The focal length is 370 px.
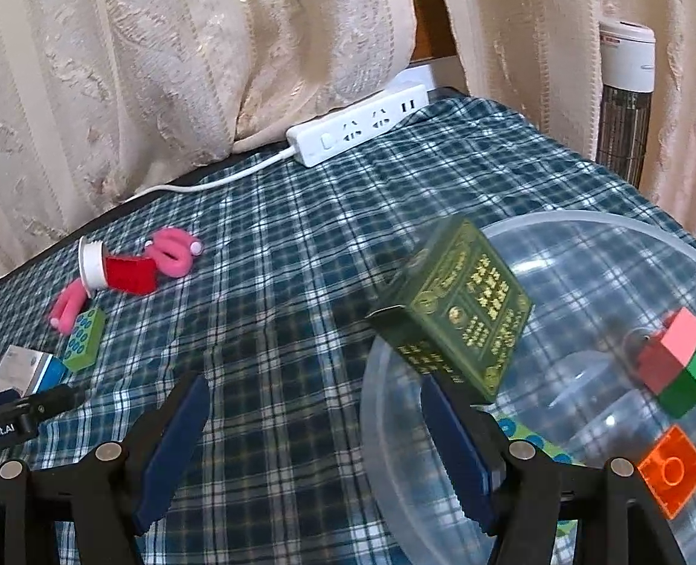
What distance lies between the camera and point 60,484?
0.184 ft

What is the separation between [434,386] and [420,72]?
52.3 centimetres

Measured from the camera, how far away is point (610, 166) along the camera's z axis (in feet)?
1.62

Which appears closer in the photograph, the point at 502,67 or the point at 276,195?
the point at 276,195

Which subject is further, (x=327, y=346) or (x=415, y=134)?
(x=415, y=134)

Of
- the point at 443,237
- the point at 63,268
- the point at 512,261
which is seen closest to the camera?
the point at 443,237

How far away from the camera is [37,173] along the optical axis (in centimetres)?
40.1

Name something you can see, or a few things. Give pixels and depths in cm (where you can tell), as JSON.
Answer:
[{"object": "green studded brick", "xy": [527, 436]}, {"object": "orange brick", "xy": [672, 469]}, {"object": "white tower heater", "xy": [624, 95]}, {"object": "dark green box", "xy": [461, 318], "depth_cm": 15.2}, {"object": "white power strip", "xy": [358, 128], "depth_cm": 40.7}]

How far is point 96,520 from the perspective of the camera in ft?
0.15

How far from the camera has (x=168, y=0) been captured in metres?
0.28

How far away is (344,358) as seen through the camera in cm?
21.2

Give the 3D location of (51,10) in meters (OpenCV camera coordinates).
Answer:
(-0.370, -0.352, 0.261)

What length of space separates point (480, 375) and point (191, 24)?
1.397 feet

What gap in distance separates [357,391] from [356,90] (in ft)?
1.06

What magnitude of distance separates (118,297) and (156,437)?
304mm

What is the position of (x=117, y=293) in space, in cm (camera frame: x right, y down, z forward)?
(-23.0, 1.2, 32.3)

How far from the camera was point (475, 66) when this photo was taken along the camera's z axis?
17.72 inches

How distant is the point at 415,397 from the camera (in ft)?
0.59
